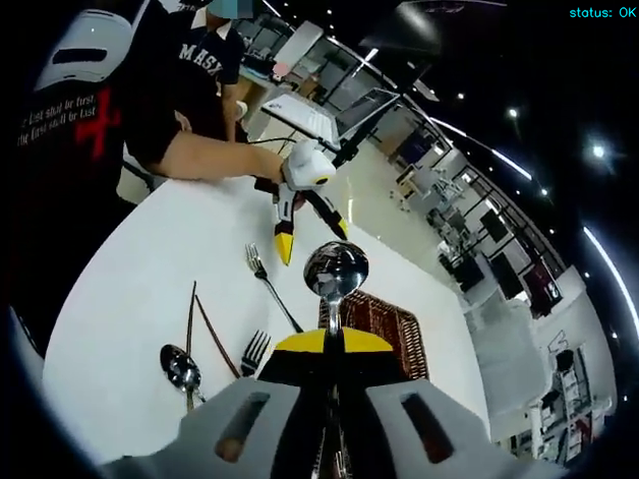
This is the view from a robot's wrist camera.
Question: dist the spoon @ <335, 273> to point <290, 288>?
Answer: 0.26 meters

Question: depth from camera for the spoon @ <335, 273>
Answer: 0.14 meters

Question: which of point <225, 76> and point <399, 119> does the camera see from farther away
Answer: point <399, 119>

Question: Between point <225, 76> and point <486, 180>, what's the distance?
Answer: 6.00 meters

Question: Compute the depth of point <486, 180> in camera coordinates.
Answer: 4.21 meters

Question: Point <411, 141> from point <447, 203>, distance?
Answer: 1.89 meters

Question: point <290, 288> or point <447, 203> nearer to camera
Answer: point <290, 288>

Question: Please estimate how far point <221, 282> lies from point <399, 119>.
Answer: 5.96 meters

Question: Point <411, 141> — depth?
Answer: 4.90 meters

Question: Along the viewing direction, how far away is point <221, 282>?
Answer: 0.31 meters

